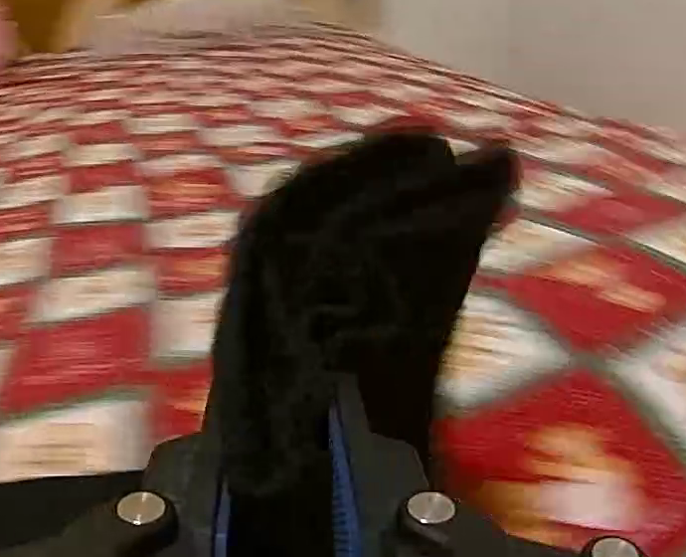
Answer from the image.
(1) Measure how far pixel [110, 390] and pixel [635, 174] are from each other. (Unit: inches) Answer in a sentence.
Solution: From pixel [110, 390] to pixel [635, 174] it is 17.7 inches.
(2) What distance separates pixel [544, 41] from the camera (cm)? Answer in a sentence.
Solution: Seen from the camera, pixel [544, 41] lies at a depth of 181.2 centimetres.
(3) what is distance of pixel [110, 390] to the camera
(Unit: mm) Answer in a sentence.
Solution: The camera sees pixel [110, 390] at a depth of 288 millimetres.
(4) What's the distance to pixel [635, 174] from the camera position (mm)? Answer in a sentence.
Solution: Pixel [635, 174] is at a depth of 489 millimetres.
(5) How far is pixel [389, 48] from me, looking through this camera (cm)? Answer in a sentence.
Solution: The depth of pixel [389, 48] is 129.7 centimetres.
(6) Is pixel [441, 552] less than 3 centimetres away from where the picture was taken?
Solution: no
